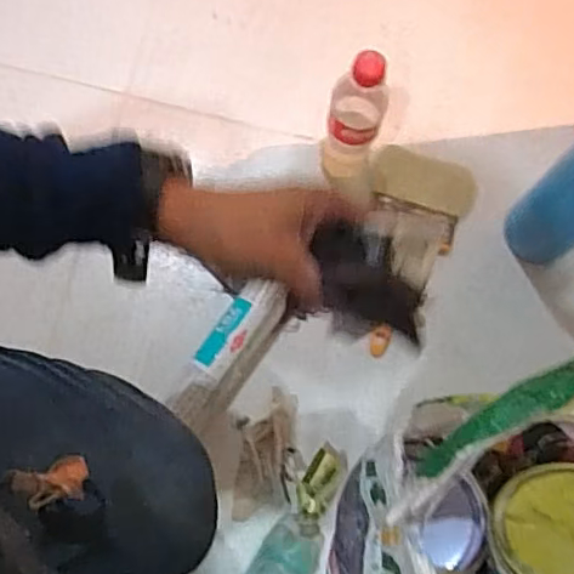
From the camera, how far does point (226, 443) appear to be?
0.711 m

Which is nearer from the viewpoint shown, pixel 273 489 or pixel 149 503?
pixel 149 503

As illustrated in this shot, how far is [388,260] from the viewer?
1.404 ft

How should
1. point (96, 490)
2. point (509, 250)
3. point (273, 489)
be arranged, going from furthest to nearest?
point (509, 250) → point (273, 489) → point (96, 490)

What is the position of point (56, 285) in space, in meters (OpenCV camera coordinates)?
(-0.244, -0.001, 0.733)

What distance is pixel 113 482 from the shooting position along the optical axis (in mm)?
421

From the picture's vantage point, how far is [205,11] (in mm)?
869

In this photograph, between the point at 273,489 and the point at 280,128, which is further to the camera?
the point at 280,128

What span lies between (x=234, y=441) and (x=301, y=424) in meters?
0.073

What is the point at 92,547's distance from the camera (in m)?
0.419

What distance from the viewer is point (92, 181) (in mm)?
424

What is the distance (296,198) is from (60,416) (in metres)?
0.203

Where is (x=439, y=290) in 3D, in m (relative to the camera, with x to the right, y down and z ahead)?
(0.172, 0.005, 0.780)

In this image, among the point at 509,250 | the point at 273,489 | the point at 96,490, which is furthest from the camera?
the point at 509,250

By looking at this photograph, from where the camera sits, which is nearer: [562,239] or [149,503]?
[149,503]

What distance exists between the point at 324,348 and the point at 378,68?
28.6 centimetres

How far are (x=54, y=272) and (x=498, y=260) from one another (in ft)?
1.580

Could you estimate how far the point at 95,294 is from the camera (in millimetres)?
744

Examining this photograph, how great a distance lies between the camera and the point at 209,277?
76.4 cm

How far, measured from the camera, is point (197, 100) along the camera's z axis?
0.816 m

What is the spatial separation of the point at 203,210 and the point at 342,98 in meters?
0.334

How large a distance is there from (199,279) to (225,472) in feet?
0.692

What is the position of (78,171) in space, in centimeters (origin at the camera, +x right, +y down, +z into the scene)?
(-12.6, -6.9, 42.4)
